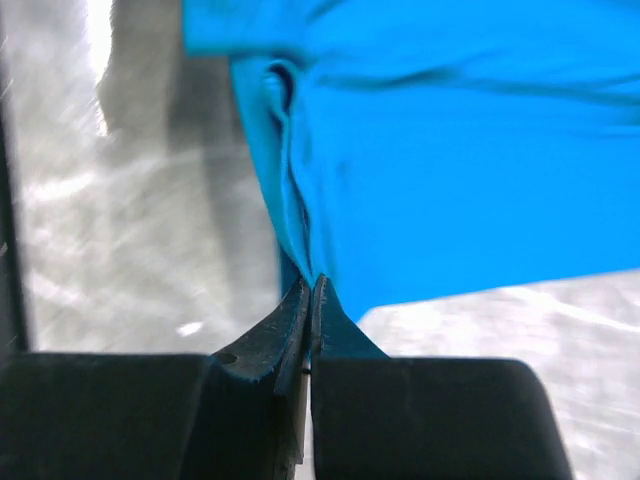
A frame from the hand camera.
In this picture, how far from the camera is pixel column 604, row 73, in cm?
Looks like 25.5 cm.
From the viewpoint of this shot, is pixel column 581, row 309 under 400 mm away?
Yes.
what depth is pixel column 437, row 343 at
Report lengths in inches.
Close to 10.0 in.
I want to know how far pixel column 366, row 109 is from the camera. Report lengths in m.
Estimated at 0.220 m.
